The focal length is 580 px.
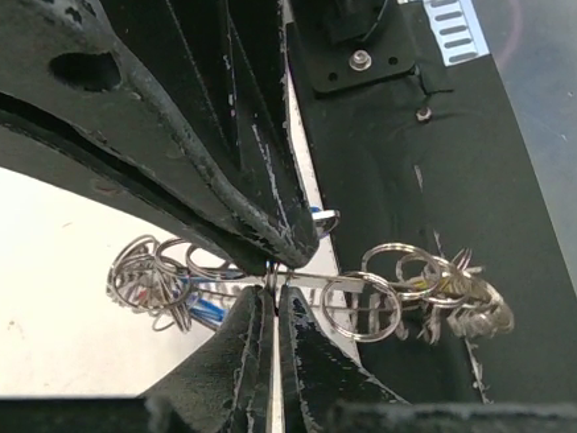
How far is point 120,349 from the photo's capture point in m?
0.351

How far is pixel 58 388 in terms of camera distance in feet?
1.142

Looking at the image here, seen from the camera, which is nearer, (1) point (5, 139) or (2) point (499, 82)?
(1) point (5, 139)

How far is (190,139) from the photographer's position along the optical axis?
90 millimetres

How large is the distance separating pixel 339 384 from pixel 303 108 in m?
0.310

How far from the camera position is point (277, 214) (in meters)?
0.123

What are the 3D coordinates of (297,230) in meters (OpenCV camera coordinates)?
(0.002, 0.003, 0.131)

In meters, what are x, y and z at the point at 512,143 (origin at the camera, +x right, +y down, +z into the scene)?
(0.138, -0.045, 0.355)

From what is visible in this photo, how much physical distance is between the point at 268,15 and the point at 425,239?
25.0 centimetres

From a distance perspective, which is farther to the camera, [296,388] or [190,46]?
[190,46]

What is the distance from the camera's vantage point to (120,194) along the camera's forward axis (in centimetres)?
10.0

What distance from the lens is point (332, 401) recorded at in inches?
2.98

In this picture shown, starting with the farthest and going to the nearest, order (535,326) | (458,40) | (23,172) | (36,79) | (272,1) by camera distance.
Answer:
1. (458,40)
2. (535,326)
3. (272,1)
4. (23,172)
5. (36,79)

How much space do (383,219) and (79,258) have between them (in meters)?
0.195

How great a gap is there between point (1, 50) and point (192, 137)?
32 mm

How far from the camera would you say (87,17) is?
6.5 cm

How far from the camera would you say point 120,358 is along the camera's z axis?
349mm
